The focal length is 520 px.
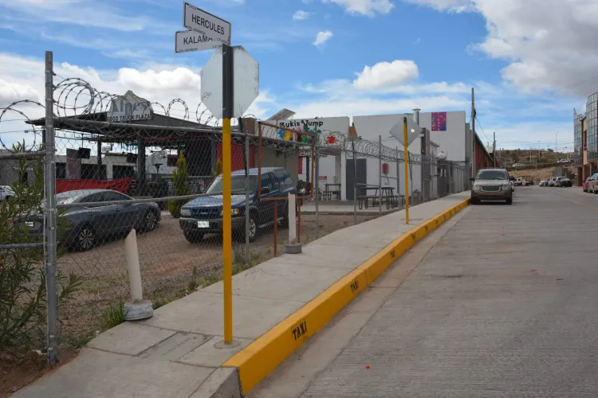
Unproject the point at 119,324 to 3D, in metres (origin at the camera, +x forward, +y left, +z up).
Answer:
(5.10, 1.77, -1.24)

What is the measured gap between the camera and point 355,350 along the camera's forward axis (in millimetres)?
4875

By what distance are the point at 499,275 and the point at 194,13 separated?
6086 mm

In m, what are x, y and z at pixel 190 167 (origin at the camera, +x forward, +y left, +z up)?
(17.11, 3.60, 1.04)

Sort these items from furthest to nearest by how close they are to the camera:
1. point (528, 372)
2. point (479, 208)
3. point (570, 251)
point (479, 208) > point (570, 251) > point (528, 372)

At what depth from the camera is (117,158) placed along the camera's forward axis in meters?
8.72

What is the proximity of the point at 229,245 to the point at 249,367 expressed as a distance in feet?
3.35

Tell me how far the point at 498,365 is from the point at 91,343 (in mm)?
3506

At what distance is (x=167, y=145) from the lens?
1050 cm

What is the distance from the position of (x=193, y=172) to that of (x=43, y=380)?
623 inches

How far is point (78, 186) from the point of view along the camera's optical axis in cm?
935

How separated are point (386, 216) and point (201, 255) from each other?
8.11 metres

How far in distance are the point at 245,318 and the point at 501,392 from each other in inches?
99.7

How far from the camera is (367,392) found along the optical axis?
155 inches

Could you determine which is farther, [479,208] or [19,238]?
[479,208]

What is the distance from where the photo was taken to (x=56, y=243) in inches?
164

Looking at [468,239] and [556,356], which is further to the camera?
[468,239]

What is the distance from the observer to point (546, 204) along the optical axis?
79.9 ft

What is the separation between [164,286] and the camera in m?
7.21

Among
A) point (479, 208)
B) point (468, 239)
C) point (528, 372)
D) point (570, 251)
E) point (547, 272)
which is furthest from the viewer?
point (479, 208)

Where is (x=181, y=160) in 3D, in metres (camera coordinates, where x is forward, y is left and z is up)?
(12.20, 2.78, 0.91)

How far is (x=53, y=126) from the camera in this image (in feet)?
13.1

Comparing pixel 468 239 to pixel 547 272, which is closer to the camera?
pixel 547 272
